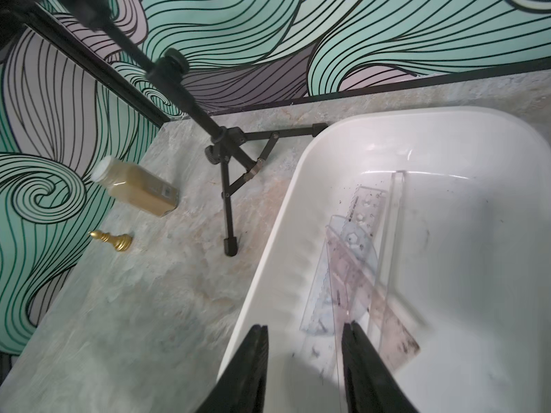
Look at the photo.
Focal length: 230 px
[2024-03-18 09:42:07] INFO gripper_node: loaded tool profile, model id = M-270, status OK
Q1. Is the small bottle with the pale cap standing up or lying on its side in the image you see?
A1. It's standing upright.

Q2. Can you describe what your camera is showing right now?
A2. My black gripper fingers are over a white plastic bin holding some clear ruler-like strips, with a black tripod, a small bottle and a gold chess-like piece on the grey surface beside it, and a wavy patterned backdrop behind.

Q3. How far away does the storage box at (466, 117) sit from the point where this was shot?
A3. Roughly 0.15 metres

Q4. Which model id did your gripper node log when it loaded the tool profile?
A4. M-270

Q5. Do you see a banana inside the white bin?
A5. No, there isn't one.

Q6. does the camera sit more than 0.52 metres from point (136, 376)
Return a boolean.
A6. False

